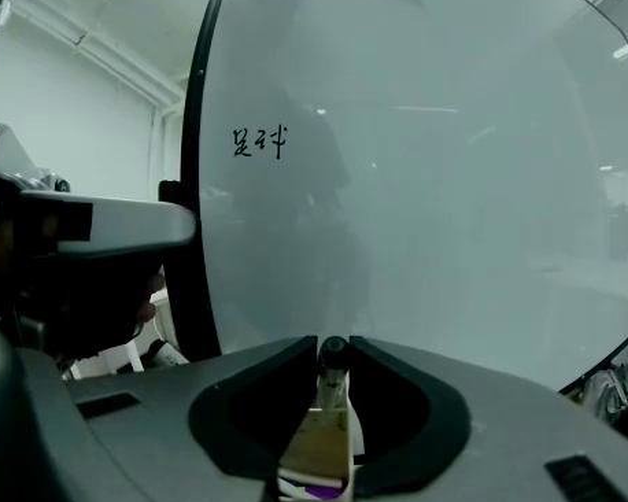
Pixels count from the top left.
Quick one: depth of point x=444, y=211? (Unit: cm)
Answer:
Approx. 14.6 cm.
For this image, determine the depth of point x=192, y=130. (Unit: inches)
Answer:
Approx. 6.4 in.
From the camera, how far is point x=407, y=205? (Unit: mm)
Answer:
Approx. 152 mm.
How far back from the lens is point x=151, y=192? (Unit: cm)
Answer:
Approx. 202.8 cm.
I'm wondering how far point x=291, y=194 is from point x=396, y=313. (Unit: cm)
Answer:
Approx. 13.1 cm.
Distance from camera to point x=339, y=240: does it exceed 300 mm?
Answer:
No.
